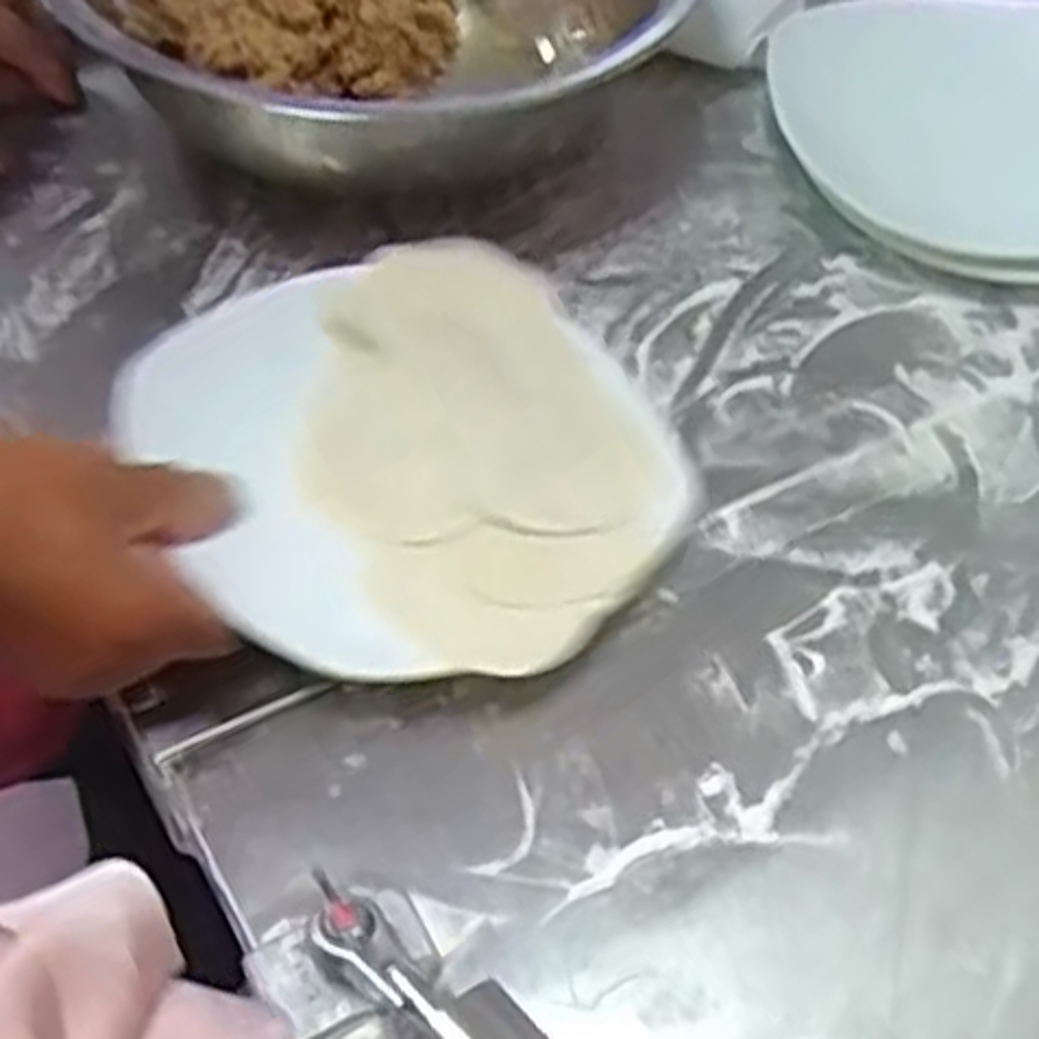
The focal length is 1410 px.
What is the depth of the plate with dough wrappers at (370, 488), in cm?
50.4
